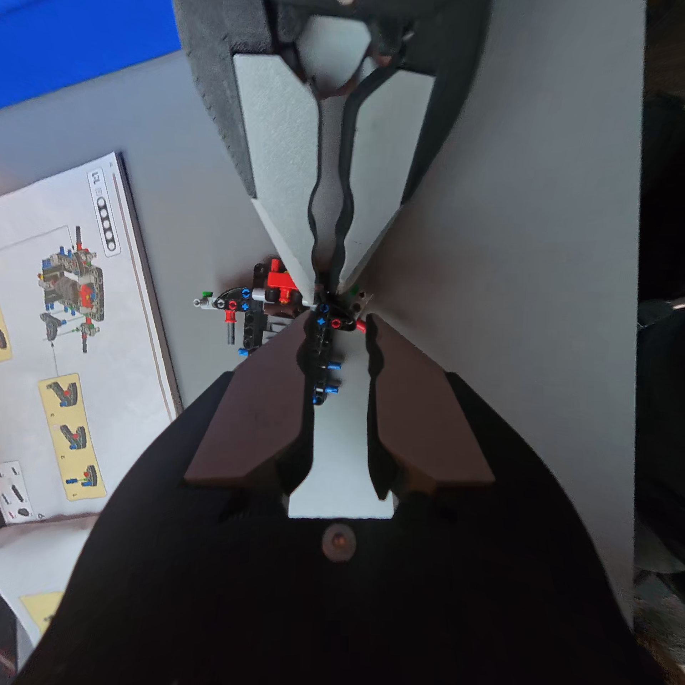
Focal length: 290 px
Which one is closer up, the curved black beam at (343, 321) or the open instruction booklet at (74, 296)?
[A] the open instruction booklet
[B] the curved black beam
B
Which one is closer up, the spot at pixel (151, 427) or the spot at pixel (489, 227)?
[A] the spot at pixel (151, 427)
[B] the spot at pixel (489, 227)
B
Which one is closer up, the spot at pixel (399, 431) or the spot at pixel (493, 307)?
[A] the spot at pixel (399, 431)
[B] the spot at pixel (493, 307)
A
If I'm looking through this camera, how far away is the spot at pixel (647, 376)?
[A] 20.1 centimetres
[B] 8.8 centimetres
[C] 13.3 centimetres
A
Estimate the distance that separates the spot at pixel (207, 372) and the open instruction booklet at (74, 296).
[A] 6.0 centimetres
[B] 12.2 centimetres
B
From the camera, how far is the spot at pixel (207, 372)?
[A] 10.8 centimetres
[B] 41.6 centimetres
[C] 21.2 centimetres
C
